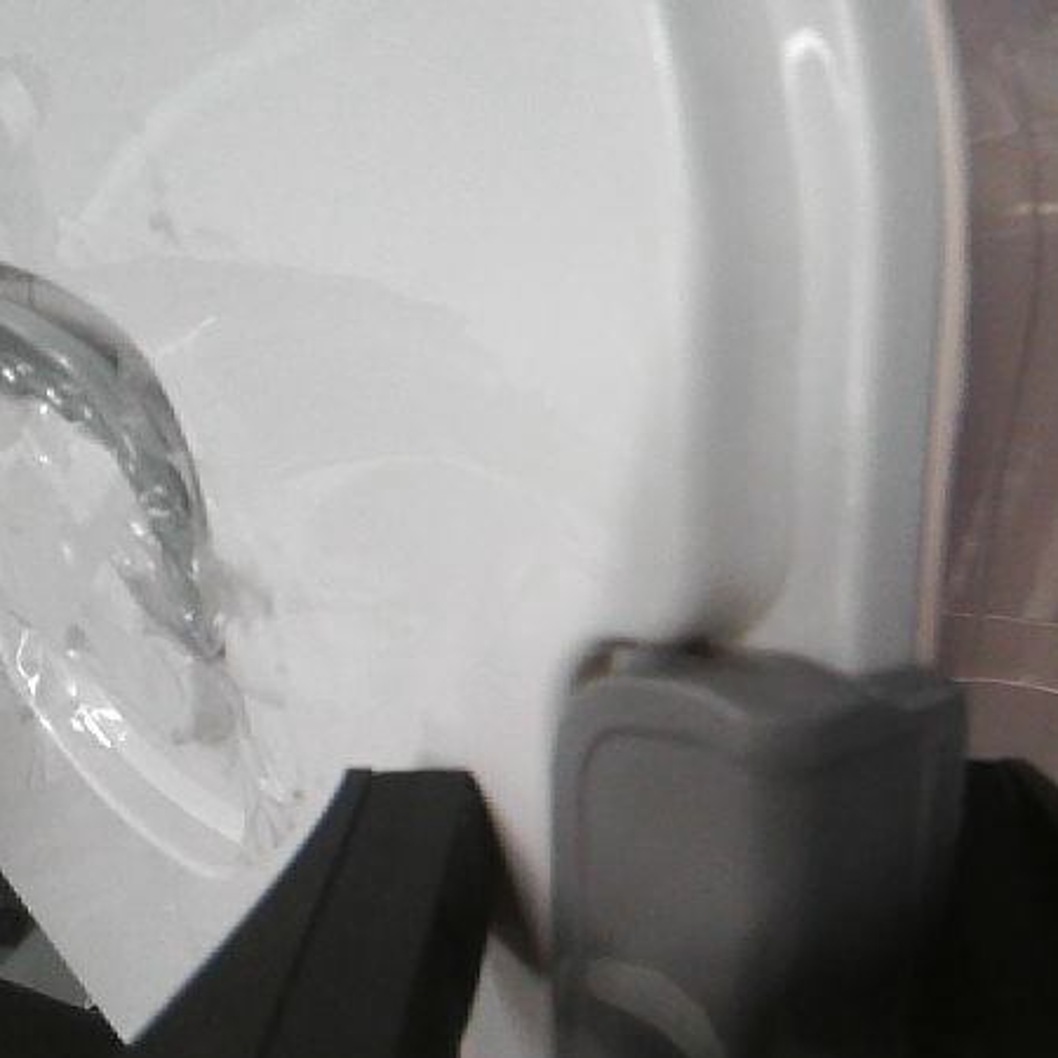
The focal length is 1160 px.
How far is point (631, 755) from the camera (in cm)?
8.8
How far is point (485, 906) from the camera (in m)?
0.104
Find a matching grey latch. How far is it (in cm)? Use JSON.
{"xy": [758, 805], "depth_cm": 7.9}
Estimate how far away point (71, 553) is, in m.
0.173
